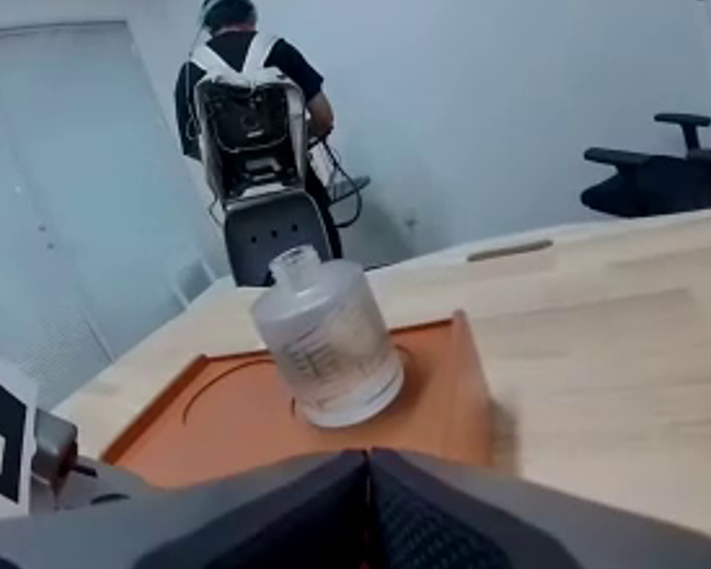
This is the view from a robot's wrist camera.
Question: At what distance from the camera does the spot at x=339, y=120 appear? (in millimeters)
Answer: around 2172 millimeters

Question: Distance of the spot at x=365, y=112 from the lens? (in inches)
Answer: around 82.2 inches

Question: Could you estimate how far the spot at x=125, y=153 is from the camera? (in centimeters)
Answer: around 217.1 centimeters

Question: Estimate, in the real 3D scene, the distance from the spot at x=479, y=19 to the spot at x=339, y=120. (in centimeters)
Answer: around 95.3 centimeters

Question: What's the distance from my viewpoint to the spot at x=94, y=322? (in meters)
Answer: around 1.968 meters

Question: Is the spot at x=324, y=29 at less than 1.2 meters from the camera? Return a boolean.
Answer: false

